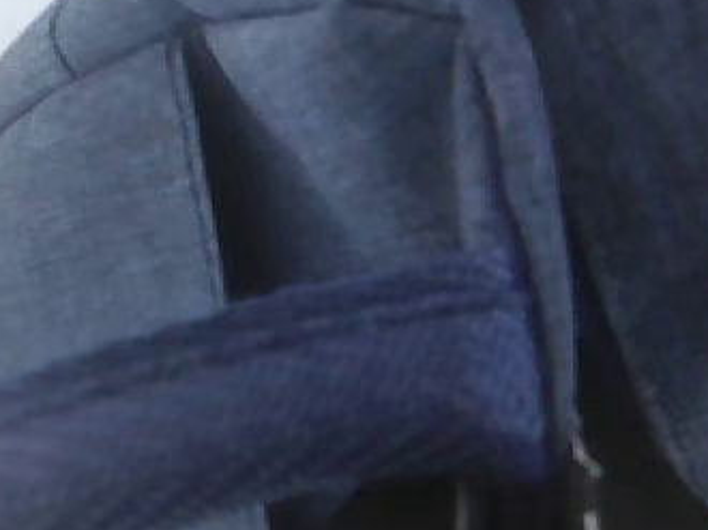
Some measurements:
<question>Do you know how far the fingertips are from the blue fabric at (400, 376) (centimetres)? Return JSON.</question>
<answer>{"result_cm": 3.4}</answer>
